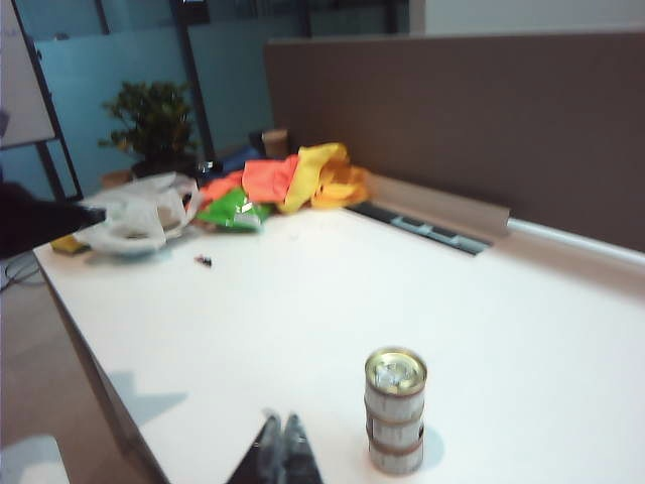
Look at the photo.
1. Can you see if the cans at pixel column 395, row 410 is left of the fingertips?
No.
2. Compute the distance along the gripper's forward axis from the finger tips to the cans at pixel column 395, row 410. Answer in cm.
About 19.5cm.
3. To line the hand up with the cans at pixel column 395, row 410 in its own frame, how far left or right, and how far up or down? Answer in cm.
Right 6.2cm, down 24.4cm.
